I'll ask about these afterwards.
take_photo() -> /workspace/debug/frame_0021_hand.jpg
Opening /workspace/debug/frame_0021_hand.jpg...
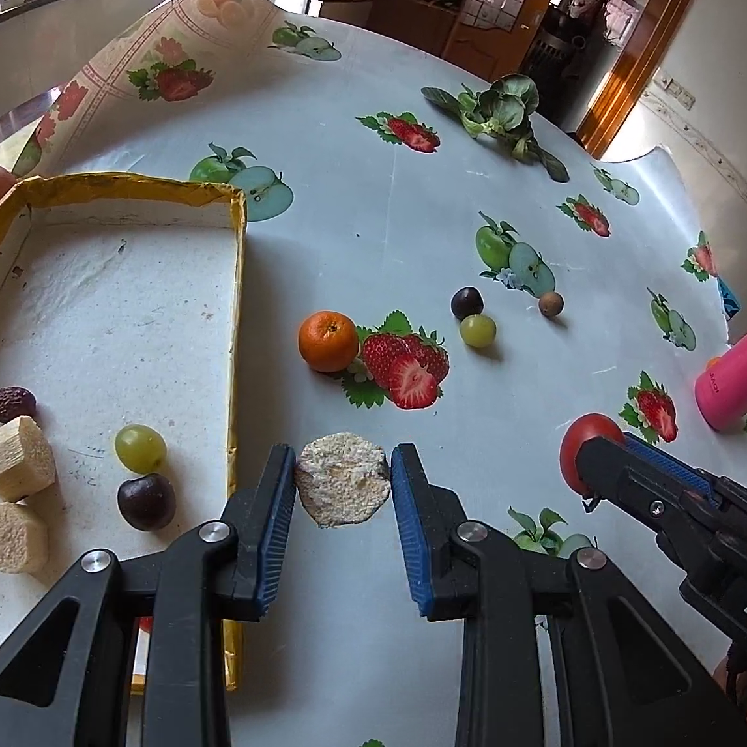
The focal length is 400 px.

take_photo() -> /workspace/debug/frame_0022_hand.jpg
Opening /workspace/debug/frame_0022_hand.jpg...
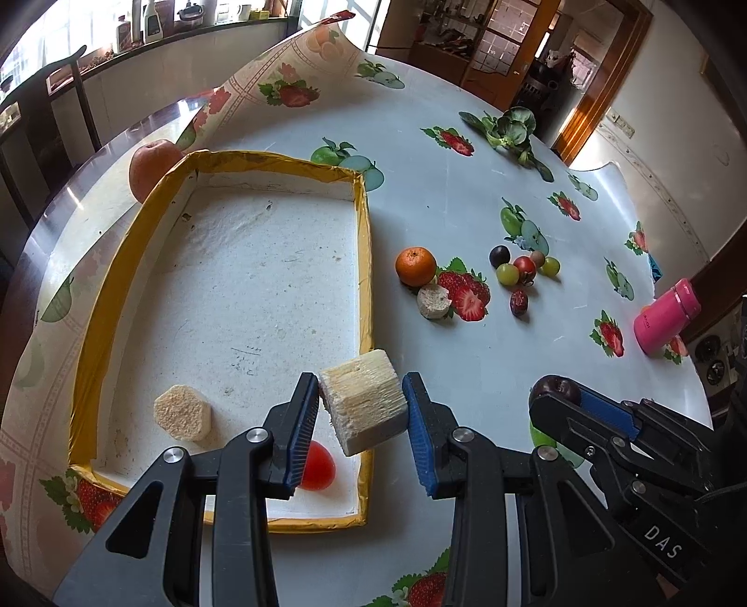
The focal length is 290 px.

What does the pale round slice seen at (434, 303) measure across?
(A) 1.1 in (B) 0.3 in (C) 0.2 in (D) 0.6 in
A
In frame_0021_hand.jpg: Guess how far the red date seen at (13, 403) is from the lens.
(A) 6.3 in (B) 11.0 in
A
